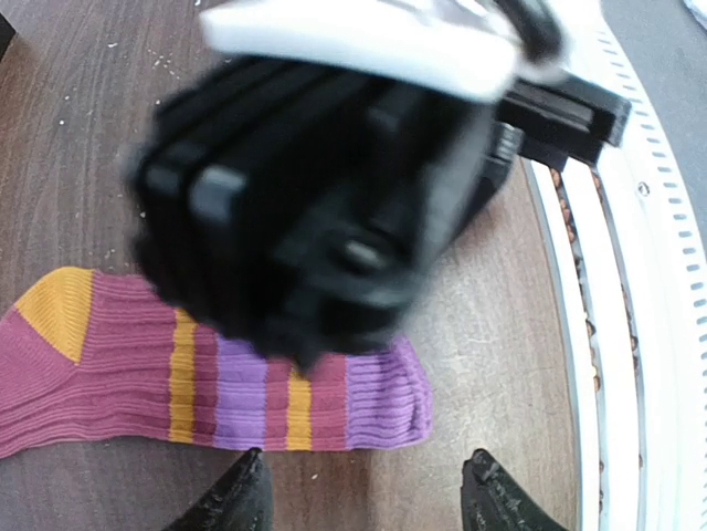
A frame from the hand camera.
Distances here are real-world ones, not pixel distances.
> What distance separates the spot at (144, 92) from the spot at (593, 81)? Roughly is fine. Answer in a sentence.
The distance is about 290 mm.
> From where this photo was taken, how far away is the spot at (274, 440)? Roughly is fine. Answer in a sentence.
Its depth is about 145 mm.
> Would you say the spot at (144, 92) is behind the spot at (509, 464), depth-wise, from the camera's view?
yep
